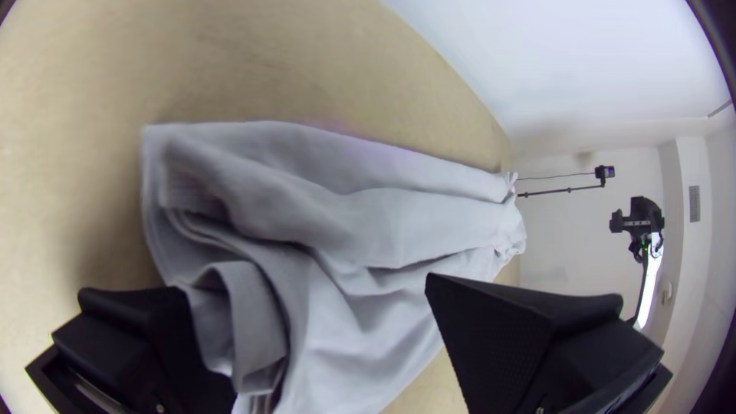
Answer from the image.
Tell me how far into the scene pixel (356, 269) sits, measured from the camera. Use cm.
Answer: 13.0
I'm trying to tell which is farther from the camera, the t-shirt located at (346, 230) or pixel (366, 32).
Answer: pixel (366, 32)
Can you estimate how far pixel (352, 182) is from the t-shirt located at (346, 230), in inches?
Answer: 1.1
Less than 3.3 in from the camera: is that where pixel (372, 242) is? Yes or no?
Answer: no
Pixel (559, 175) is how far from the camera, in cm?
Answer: 130.5
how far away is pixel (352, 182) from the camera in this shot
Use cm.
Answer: 13.6
